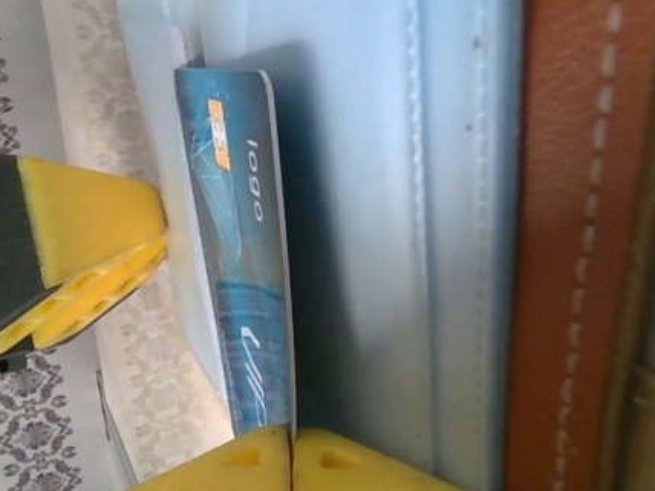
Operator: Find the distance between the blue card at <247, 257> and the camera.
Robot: Its depth is about 95mm.
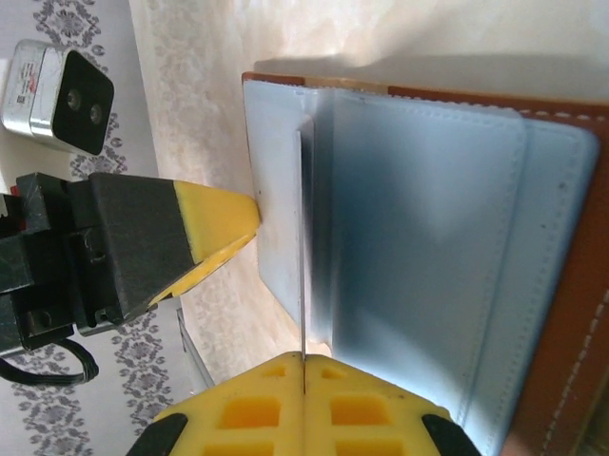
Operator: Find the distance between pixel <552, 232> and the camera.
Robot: Its depth is about 62mm.
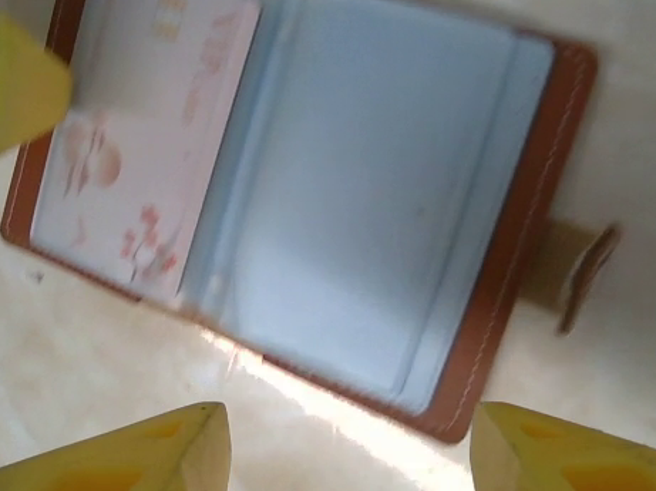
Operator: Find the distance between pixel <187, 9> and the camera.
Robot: Its depth is about 153mm.
